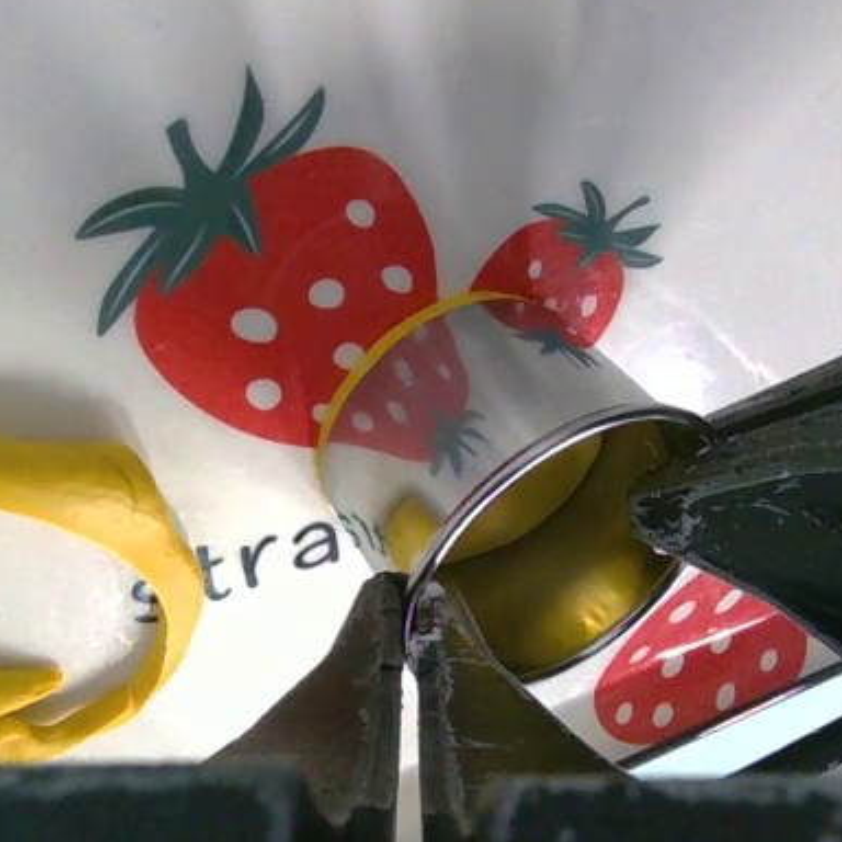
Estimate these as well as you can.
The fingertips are 3cm off the work surface.
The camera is 12cm above the work surface.
